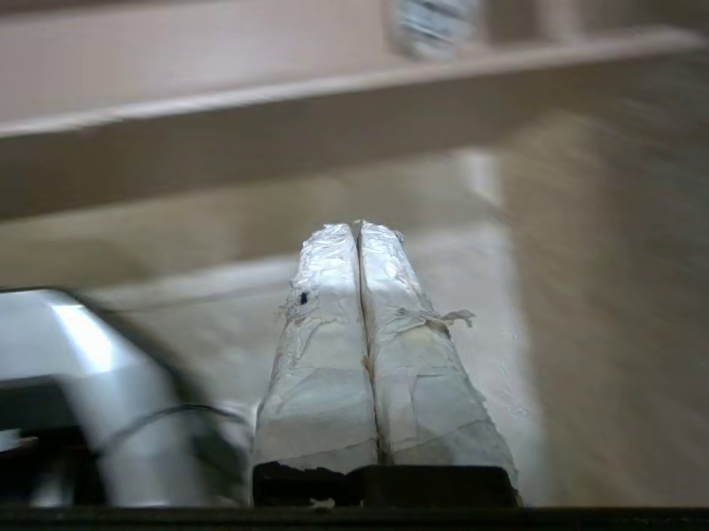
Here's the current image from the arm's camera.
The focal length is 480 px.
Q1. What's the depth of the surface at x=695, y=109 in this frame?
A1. 44.3 cm.

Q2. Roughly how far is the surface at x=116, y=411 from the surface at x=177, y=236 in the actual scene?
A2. approx 27.6 cm

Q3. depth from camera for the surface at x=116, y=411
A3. Depth: 45.5 cm.

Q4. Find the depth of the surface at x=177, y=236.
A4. It's 65.6 cm away.

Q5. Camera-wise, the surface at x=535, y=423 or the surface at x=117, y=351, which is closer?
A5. It's the surface at x=117, y=351.

